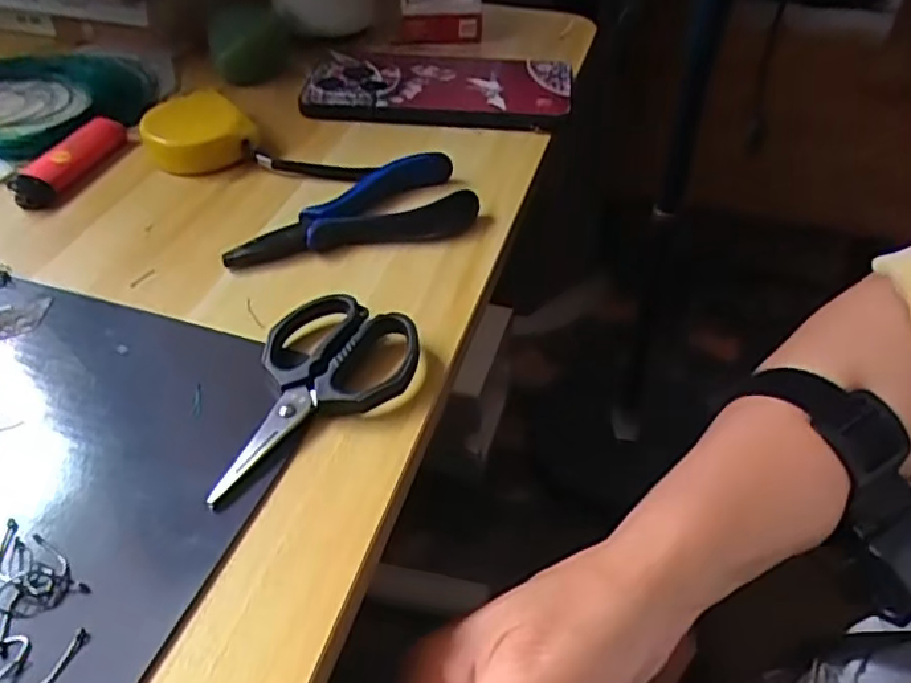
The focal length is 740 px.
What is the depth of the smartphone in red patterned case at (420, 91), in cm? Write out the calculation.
Edges: (304, 83), (571, 97)
Real size parallel to the image plane ≈ 16.9 cm
Apparent size = sqrt((571 - 304)^2 + (97 - 83)^2) = 267 px
Distance from the camera = focal length * real size / apparent size = 740 * 16.9 / 267 = 46.8 cm
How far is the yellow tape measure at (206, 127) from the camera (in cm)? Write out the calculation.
Edges: (138, 132), (258, 132)
Real size parallel to the image plane ≈ 6.6 cm
Apparent size = 258 - 138 = 120 px
Distance from the camera = focal length * real size / apparent size = 740 * 6.6 / 120 = 40.7 cm
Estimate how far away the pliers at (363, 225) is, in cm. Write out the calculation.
Edges: (223, 255), (477, 218)
Real size parallel to the image plane ≈ 12.7 cm
Apparent size = sqrt((477 - 223)^2 + (255 - 218)^2) = 257 px
Distance from the camera = focal length * real size / apparent size = 740 * 12.7 / 257 = 36.6 cm
